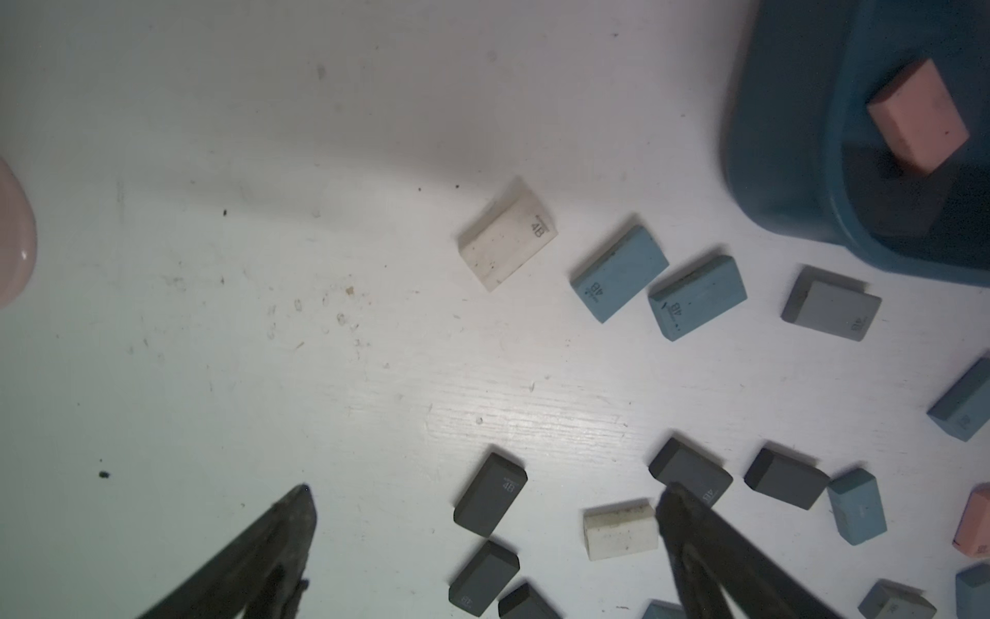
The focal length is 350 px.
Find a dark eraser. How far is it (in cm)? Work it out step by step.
Pixel: (500, 480)
Edges: (467, 529), (511, 462)
Size in pixels = sqrt((511 - 467)^2 + (529 - 462)^2) = 80 px
Actual size: about 4.8 cm
Depth = focal length * actual size / size in pixels = 350 * 4.8 / 80 = 21.0 cm
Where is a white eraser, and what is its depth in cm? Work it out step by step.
Pixel: (620, 532)
Edges: (617, 510), (625, 554)
Size in pixels = sqrt((625 - 617)^2 + (554 - 510)^2) = 45 px
Actual size: about 2.7 cm
Depth = focal length * actual size / size in pixels = 350 * 2.7 / 45 = 21.0 cm
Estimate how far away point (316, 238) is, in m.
0.171
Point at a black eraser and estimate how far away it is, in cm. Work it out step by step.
Pixel: (678, 465)
Edges: (658, 453), (722, 494)
Size in pixels = sqrt((722 - 658)^2 + (494 - 453)^2) = 76 px
Actual size: about 4.7 cm
Depth = focal length * actual size / size in pixels = 350 * 4.7 / 76 = 21.6 cm
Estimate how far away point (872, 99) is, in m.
0.167
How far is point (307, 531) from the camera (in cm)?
9.2
